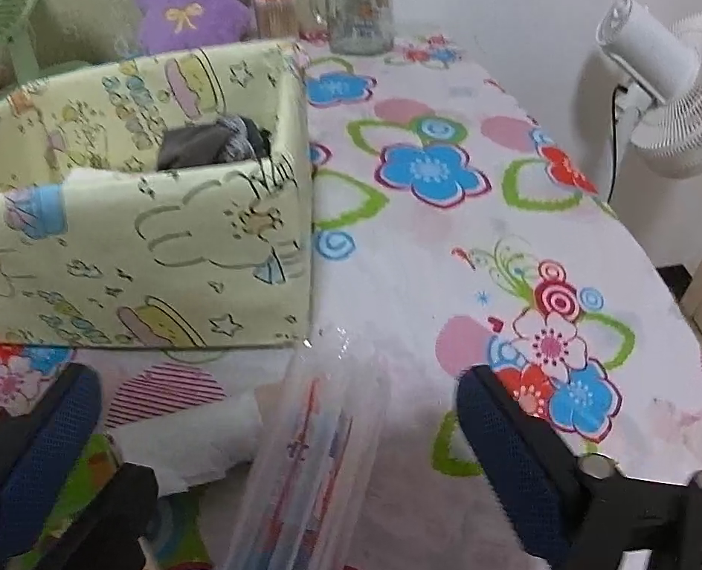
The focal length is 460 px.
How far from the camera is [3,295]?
0.544ft

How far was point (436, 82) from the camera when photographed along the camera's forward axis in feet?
1.412

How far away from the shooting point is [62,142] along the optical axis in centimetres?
25.9

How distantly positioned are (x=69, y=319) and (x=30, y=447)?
0.428 feet

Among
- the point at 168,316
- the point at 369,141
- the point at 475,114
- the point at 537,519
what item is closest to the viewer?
the point at 537,519

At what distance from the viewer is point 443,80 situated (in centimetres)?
43.2

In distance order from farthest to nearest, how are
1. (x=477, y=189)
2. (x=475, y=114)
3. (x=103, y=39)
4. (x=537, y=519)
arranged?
(x=103, y=39), (x=475, y=114), (x=477, y=189), (x=537, y=519)

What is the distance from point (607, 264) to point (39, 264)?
0.294 meters

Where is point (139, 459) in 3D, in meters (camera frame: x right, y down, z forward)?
(-0.075, 0.067, 0.148)

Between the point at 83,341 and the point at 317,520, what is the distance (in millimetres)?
142

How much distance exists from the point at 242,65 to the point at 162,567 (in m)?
0.261

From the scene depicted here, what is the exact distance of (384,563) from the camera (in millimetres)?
143

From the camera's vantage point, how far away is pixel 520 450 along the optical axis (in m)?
0.085

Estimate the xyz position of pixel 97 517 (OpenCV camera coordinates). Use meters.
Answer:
(-0.054, 0.054, 0.081)

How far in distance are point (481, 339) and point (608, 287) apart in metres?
0.091

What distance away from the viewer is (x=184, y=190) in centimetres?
13.8

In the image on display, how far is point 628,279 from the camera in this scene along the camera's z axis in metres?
0.237

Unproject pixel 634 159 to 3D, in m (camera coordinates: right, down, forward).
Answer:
(0.627, -0.248, 0.829)

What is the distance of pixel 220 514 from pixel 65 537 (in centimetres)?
8.8

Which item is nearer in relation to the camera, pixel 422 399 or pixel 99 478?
pixel 99 478

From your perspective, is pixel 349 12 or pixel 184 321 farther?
pixel 349 12

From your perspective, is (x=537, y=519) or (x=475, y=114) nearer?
(x=537, y=519)

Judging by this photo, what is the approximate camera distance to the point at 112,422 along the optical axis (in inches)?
7.04
